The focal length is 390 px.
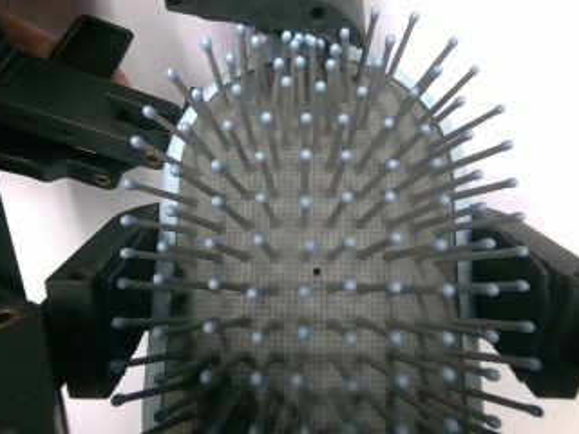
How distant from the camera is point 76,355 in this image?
0.063m

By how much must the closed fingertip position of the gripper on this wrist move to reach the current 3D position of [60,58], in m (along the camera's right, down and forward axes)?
(-0.078, -0.057, 0.009)

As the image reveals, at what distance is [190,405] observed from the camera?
0.074 metres

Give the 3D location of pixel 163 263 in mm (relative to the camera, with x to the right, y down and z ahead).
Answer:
(-25, 9, 78)

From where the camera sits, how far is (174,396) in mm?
75

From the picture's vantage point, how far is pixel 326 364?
7.6cm

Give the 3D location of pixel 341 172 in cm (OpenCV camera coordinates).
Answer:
(1.1, -0.9, 8.2)

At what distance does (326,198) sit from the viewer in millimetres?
82

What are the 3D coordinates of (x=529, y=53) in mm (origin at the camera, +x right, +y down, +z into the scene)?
(92, -63, 154)

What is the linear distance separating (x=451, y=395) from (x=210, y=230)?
0.191ft

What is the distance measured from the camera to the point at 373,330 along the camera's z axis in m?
0.077

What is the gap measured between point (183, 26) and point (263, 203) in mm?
123

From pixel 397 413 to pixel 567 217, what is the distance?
11.4 centimetres

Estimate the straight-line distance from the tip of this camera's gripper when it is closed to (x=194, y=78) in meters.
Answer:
0.093

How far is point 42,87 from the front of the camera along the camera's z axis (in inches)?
4.29

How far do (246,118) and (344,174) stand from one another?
2.4 centimetres

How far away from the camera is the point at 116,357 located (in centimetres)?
6.7

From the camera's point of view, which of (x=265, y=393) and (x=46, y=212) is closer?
(x=265, y=393)

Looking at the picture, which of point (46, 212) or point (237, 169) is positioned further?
point (46, 212)

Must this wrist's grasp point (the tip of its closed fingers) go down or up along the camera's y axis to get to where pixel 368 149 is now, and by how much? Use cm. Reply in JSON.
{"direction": "up", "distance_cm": 2.1}

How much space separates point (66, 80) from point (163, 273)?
0.074 m

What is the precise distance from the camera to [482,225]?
0.082 metres

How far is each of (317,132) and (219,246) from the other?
3.1 centimetres

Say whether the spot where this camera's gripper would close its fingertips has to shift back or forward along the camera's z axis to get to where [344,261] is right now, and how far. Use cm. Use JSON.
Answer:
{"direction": "back", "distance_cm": 3.2}

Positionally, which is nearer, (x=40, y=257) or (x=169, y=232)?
(x=169, y=232)
